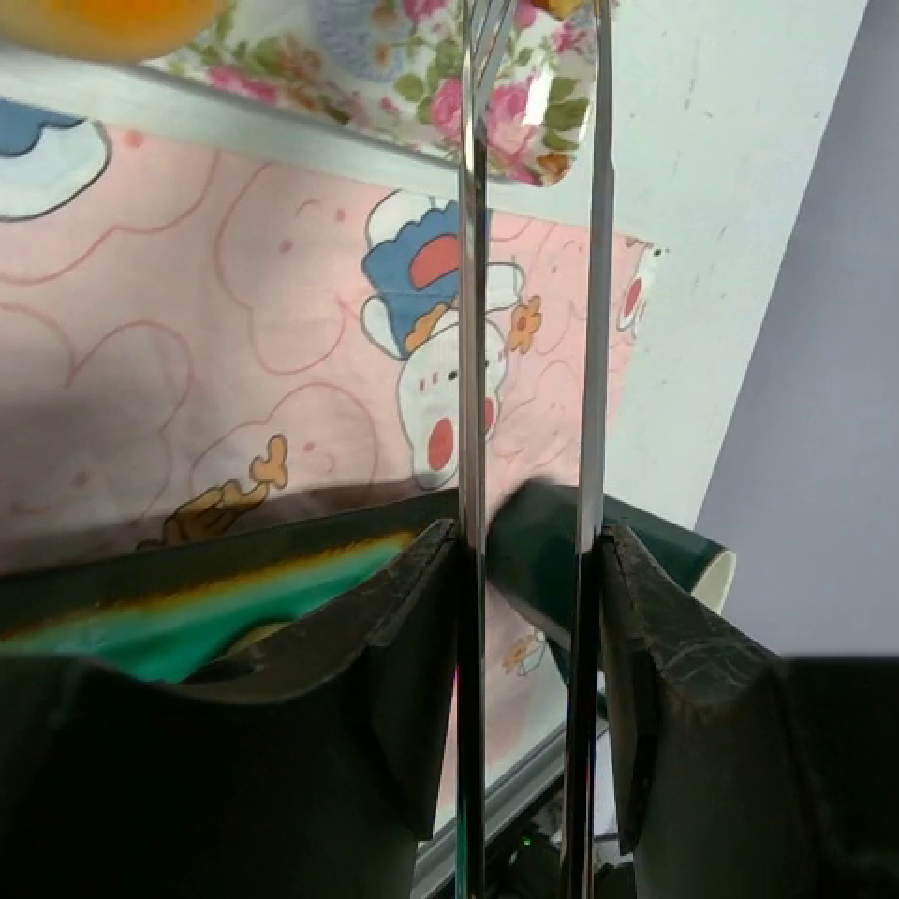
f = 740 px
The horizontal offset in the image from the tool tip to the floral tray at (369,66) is 2.0 in to the left.
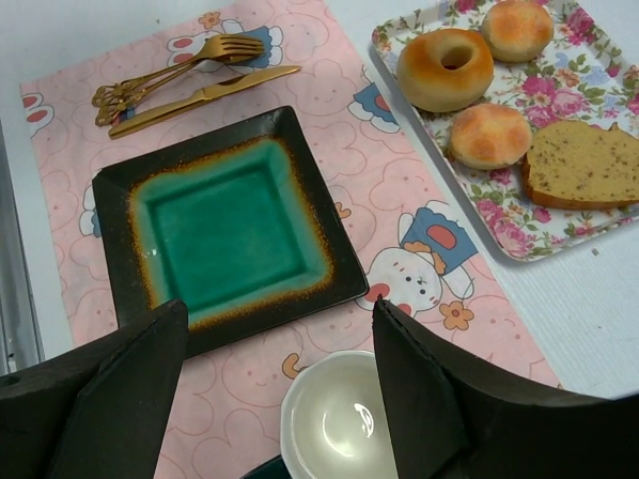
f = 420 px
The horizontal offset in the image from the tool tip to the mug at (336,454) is 1.4 in to the right.
